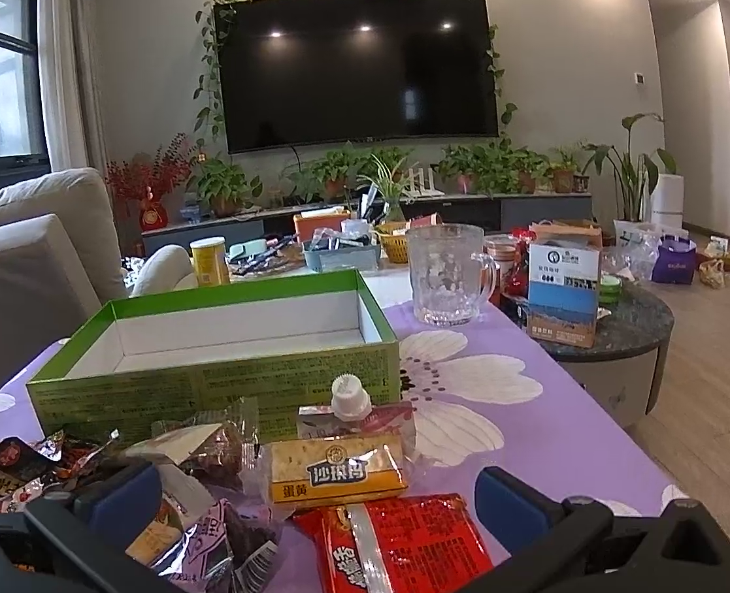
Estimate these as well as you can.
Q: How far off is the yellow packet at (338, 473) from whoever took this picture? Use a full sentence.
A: The distance between the camera and the yellow packet at (338, 473) comes out to 8.9 inches.
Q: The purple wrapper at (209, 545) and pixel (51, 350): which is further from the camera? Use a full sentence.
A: Of the purple wrapper at (209, 545) and pixel (51, 350), the camera is farther from pixel (51, 350).
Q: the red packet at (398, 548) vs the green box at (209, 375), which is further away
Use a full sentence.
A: Out of the red packet at (398, 548) and the green box at (209, 375), the one further from the camera is the green box.
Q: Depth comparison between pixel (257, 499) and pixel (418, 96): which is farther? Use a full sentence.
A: From the camera's viewpoint, the farther of pixel (257, 499) and pixel (418, 96) is pixel (418, 96).
